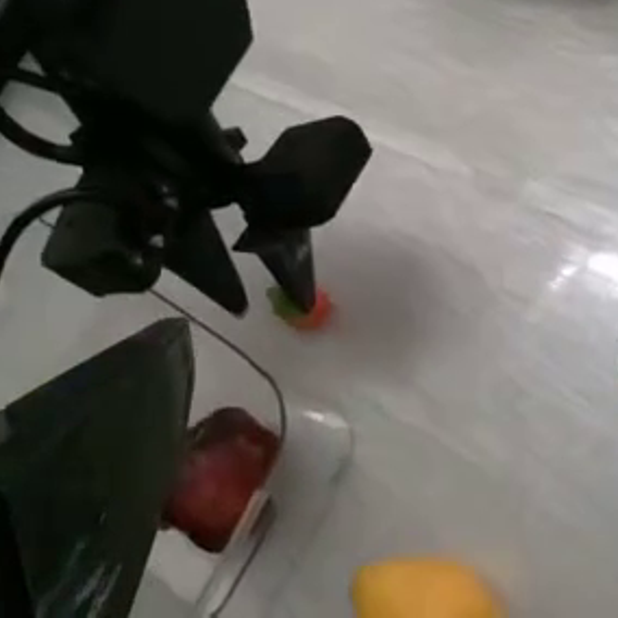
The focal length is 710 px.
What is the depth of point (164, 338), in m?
0.096
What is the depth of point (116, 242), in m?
0.299
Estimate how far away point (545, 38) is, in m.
0.466
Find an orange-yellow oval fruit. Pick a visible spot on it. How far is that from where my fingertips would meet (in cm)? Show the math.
Where the fingertips would meet: pixel (406, 349), depth ≈ 10.9 cm
Orange-yellow oval fruit: pixel (405, 586), depth ≈ 34.2 cm
Forward = object depth - fingertip depth = 34.2 - 10.9 = 23.3 cm
Right of the fingertips ≈ 2.3 cm
Down from the fingertips ≈ 15.6 cm
Straight-line distance = √(forward² + right² + down²) = √(23.3² + 2.3² + 15.6²) = 28.1 cm
